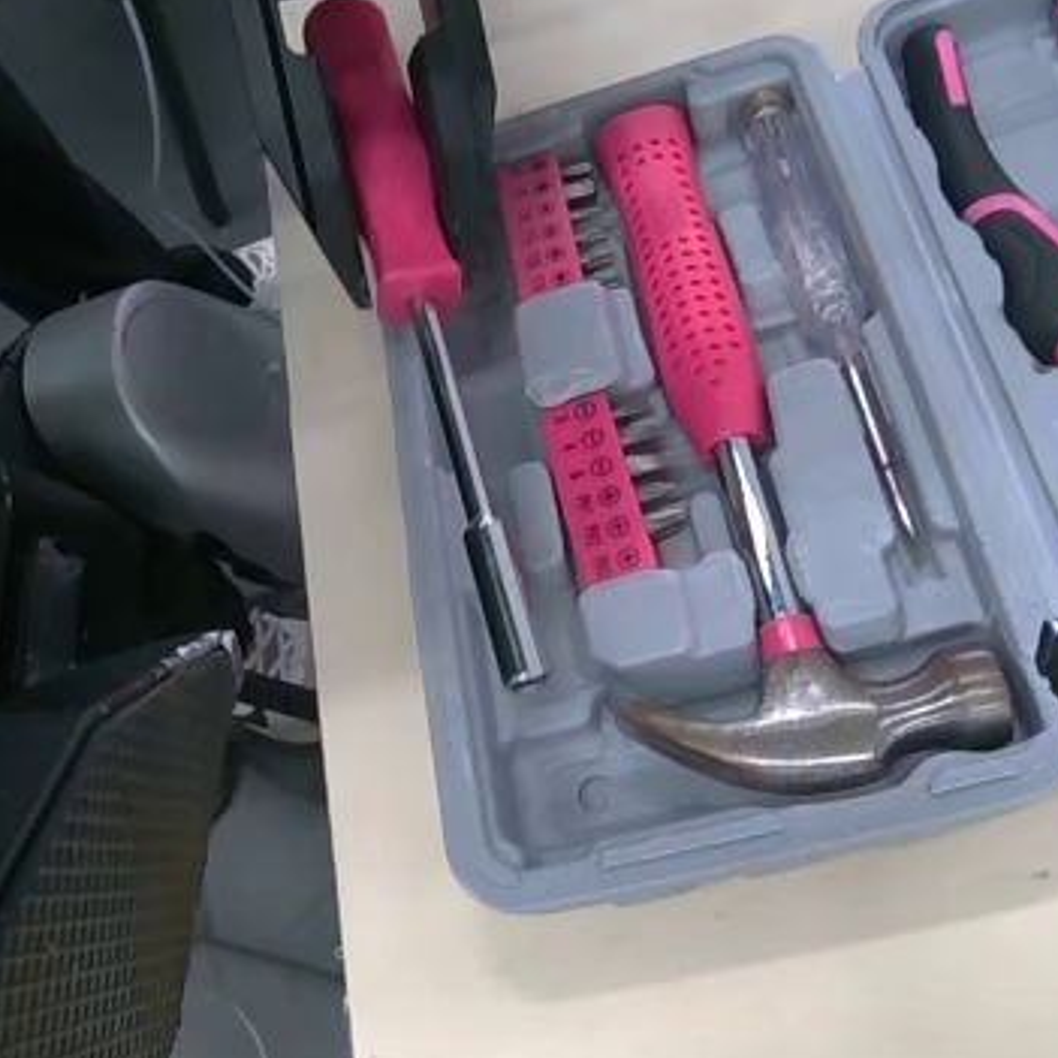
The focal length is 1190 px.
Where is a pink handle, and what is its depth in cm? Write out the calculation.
Position in the image: (351, 43)
Endpoints: (348, 167), (424, 146)
Apparent size = √((424 - 348)² + (167 - 146)²) = 79 px
Real size ≈ 1.7 cm
Depth = focal length · real size / apparent size = 1190 · 1.7 / 79 = 25.6 cm
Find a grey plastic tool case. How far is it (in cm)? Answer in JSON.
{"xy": [565, 812], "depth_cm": 23.5}
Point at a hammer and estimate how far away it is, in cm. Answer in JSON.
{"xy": [827, 730], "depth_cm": 22.3}
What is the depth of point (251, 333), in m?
0.472
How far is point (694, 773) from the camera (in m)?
0.231
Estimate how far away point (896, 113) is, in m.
0.275
